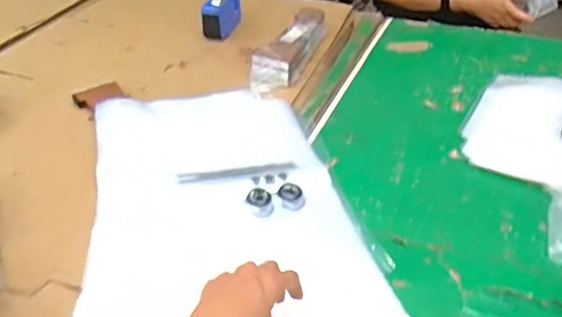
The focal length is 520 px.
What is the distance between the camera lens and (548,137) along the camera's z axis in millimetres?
797

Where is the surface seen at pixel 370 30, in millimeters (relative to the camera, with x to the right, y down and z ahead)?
(198, -281, 1148)

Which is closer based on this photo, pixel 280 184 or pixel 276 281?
pixel 276 281

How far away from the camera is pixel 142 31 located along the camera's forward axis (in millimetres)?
1129

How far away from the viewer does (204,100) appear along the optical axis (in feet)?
3.039

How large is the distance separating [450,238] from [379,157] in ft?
0.608

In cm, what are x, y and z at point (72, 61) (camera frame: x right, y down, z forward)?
(-40.9, -19.0, 103.0)

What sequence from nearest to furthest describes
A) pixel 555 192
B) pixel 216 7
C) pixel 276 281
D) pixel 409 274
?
pixel 276 281, pixel 409 274, pixel 555 192, pixel 216 7

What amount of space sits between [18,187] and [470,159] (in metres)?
0.667

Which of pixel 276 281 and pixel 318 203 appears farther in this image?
pixel 318 203

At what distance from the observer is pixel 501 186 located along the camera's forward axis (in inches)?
29.28

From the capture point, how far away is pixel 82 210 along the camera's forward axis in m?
0.744

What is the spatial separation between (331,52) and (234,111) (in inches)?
10.98

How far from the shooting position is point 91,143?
2.764 ft

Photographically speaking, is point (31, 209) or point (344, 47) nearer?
point (31, 209)

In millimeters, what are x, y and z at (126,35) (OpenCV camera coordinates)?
(-332, -262, 1124)

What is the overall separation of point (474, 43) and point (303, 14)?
362mm

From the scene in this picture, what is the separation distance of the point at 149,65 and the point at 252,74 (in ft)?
0.714

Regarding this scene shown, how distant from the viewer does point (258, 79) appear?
0.949m

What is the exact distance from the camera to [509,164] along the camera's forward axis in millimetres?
773

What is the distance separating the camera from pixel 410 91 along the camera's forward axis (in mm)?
957

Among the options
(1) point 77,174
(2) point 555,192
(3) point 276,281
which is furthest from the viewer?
(1) point 77,174

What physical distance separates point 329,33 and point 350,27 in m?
0.068
